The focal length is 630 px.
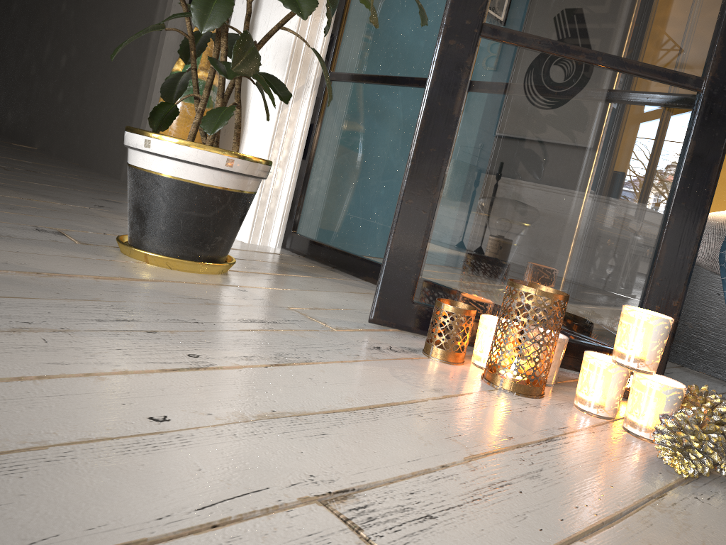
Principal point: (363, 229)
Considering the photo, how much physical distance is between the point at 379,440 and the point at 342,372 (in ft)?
0.79

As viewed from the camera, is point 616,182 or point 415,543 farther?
point 616,182

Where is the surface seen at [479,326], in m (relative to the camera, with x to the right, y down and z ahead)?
(0.23, 0.19, 1.22)

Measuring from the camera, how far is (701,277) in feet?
5.82

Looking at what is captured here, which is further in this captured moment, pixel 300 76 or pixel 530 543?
pixel 300 76

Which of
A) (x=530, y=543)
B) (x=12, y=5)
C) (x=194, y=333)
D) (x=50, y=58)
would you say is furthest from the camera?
(x=12, y=5)

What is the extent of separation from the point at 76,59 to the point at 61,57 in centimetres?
30

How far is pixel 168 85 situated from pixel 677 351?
63.0 inches

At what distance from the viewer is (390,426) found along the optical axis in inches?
31.6

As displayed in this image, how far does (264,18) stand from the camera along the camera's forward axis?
7.44 ft

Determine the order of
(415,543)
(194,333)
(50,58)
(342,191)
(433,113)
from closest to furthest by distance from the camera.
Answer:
(415,543) → (194,333) → (433,113) → (342,191) → (50,58)

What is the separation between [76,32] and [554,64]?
3816 mm

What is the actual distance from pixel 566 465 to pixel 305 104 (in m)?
1.65

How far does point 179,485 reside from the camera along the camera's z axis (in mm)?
540

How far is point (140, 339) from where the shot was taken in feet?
2.94

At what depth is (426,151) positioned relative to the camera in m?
1.30

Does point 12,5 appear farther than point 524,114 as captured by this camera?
Yes

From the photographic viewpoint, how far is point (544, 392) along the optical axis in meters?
1.15

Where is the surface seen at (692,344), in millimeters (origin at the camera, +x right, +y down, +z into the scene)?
(929, 324, 1770)

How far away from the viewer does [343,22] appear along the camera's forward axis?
2200mm

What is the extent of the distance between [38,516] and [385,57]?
1.79 m

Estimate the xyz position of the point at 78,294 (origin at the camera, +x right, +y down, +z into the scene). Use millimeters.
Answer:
(-486, 110, 1070)

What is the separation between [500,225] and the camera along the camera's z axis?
1.32 m
